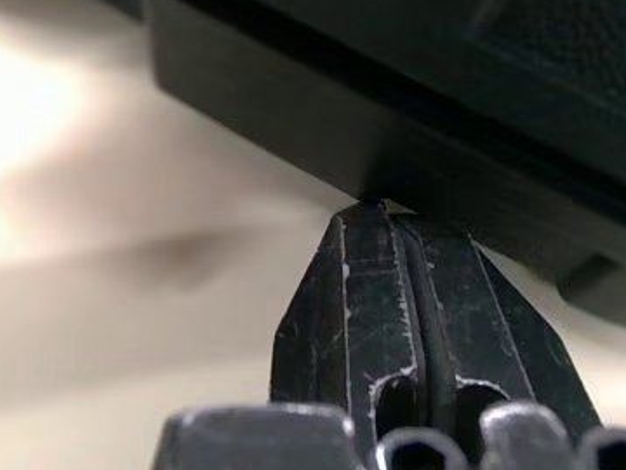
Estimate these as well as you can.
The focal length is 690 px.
Checking: how far is the spot at pixel (619, 258) from my camera right now? A rough figure will do. Reply in plain English.
Looks like 3 inches.
How far does the camera sit from the spot at pixel (451, 307)? A rough figure will do. Reply in plain English.
I'd estimate 3 inches.
So how far away from us is the spot at pixel (407, 234) in this picture? A rough figure will do. Reply in plain English.
The camera is 3 inches from the spot at pixel (407, 234).
Less than 3 inches from the camera: is that where the spot at pixel (479, 413) is? True or false?
true
what is distance of the spot at pixel (423, 117) to the camera
A rough figure will do. Reply in plain English.
Its depth is about 3 inches.
